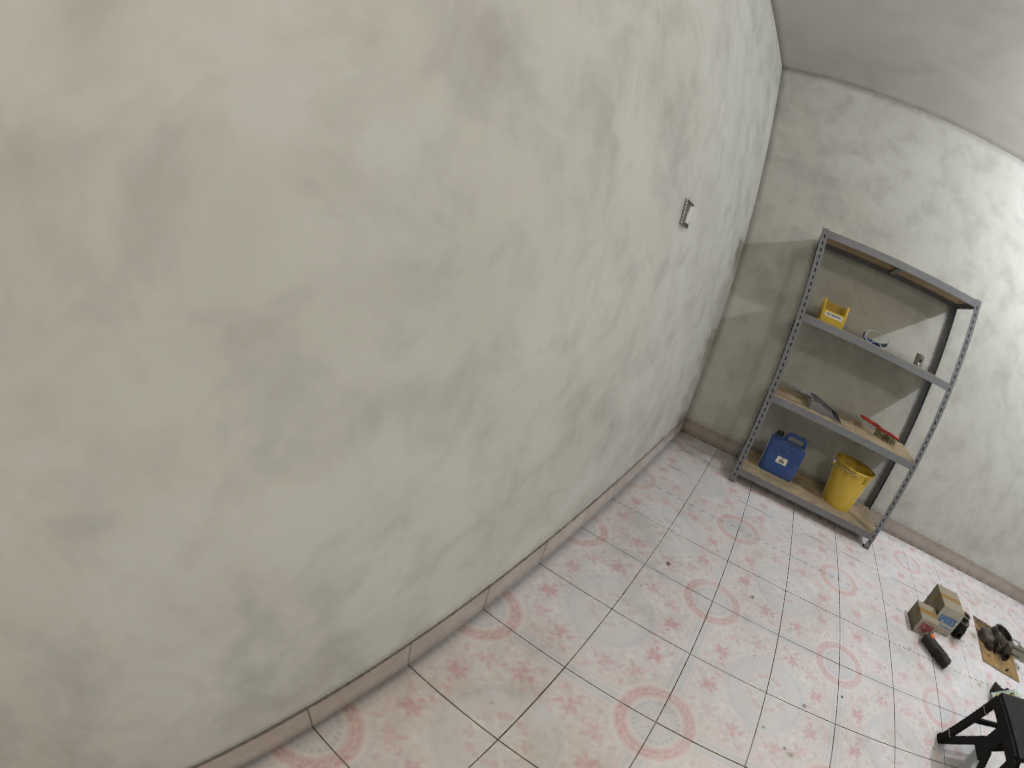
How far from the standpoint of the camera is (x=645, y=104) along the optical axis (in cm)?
76.2

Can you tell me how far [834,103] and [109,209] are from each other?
3.213 m

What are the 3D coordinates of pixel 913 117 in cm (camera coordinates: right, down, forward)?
(243.8, -161.8, 147.7)

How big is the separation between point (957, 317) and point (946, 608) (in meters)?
1.629

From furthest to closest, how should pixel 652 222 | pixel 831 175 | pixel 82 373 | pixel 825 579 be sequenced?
pixel 831 175
pixel 825 579
pixel 652 222
pixel 82 373

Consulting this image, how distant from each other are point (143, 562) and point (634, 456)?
6.128 feet

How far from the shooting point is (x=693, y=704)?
0.916 meters

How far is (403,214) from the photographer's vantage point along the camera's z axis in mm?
449

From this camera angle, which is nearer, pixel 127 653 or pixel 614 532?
pixel 127 653

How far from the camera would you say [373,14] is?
11.73 inches

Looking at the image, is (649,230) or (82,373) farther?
(649,230)

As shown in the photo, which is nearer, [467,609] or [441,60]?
[441,60]

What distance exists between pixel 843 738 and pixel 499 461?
1412mm

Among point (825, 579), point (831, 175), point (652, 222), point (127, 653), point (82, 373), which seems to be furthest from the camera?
point (831, 175)

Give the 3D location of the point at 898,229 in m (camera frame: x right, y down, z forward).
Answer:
(2.274, -0.909, 1.741)

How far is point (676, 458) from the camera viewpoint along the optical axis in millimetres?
2396

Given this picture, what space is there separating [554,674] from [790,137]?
299.6cm

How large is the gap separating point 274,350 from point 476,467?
0.486 meters

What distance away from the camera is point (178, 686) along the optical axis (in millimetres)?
382

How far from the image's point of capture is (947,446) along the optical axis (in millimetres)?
1706

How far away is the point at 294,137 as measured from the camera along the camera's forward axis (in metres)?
0.311

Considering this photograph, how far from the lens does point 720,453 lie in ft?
8.555

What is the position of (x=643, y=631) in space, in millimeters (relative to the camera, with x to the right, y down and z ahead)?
(410, 772, 1170)
